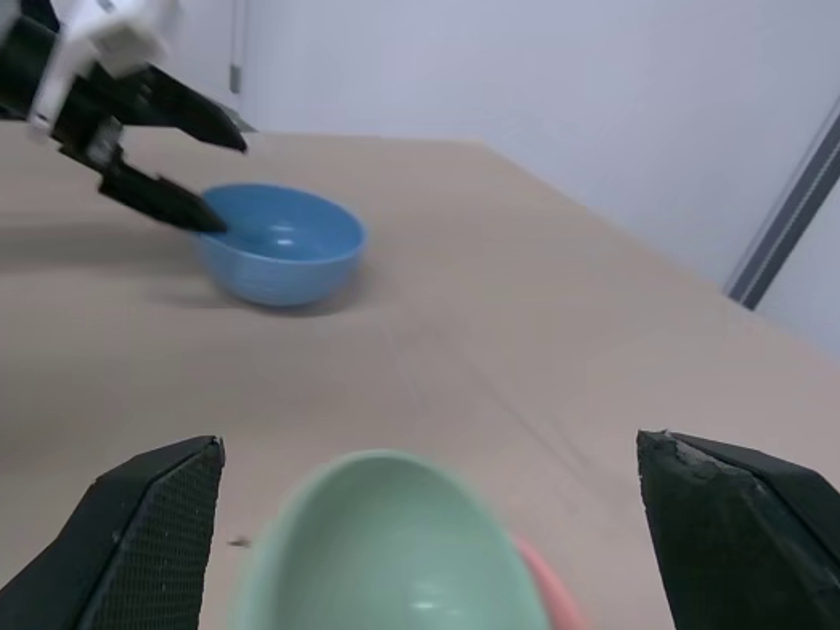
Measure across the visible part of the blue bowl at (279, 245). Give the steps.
Actual size ≈ 10.8 cm
Opposite edges: (199, 237), (361, 255)
Size in the image = √((361 - 199)² + (255 - 237)²) = 163 px
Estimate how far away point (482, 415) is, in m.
0.41
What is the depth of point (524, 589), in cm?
24.1
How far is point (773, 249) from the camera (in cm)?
81.2
